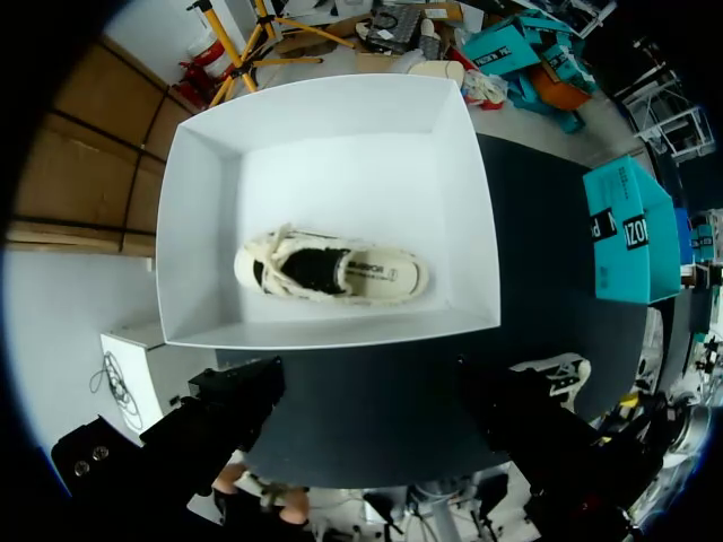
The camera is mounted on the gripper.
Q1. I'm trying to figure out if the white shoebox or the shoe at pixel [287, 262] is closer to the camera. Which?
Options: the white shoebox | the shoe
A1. the shoe

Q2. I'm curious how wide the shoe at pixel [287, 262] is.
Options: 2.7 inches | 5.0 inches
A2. 2.7 inches

